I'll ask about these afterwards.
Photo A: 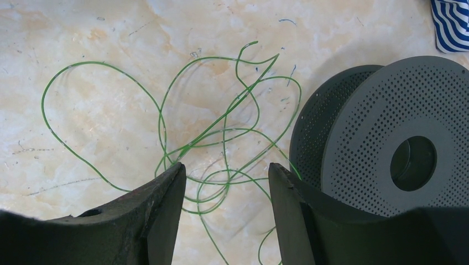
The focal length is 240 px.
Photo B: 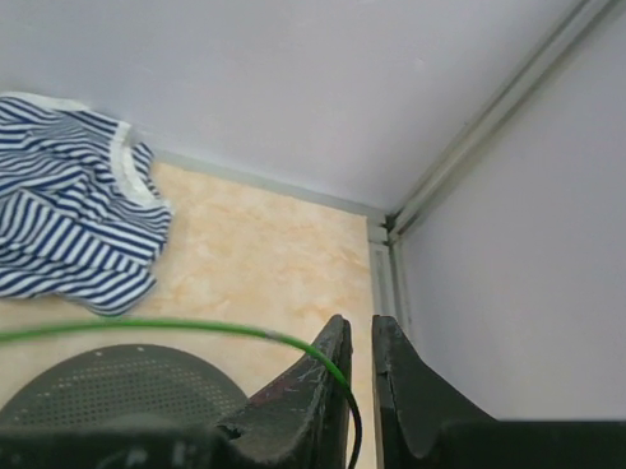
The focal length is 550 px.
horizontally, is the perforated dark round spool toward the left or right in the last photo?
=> Left
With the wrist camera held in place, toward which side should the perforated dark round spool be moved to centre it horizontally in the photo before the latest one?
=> Left
